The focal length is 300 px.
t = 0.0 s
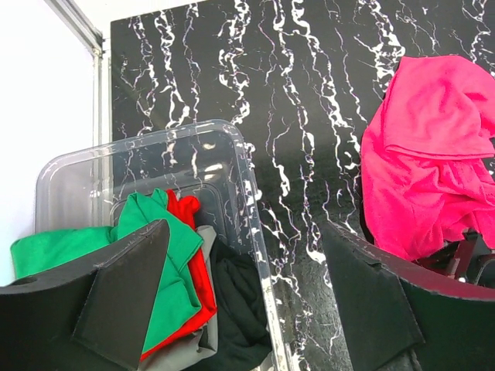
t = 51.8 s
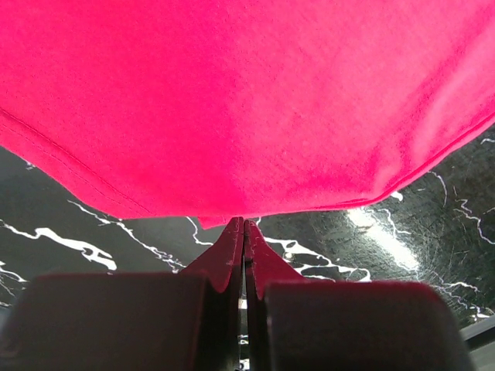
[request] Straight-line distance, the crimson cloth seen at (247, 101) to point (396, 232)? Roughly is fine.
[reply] 13cm
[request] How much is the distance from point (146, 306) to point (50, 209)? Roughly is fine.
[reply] 17cm
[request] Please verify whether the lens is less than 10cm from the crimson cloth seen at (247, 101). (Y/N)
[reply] N
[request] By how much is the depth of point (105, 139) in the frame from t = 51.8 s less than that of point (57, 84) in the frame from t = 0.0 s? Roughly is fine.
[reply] 36cm
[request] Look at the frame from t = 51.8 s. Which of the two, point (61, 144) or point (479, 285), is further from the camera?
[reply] Point (479, 285)
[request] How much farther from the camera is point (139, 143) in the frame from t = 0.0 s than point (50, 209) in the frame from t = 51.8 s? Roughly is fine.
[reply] 27cm
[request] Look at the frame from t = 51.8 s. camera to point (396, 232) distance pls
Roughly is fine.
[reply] 20cm
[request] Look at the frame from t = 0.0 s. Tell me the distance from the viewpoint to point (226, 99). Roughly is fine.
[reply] 54cm
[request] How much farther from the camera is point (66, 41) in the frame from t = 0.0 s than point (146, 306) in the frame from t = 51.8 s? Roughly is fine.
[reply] 52cm
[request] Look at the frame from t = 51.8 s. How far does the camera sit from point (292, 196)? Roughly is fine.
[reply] 16cm
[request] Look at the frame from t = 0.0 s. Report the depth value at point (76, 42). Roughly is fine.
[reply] 59cm
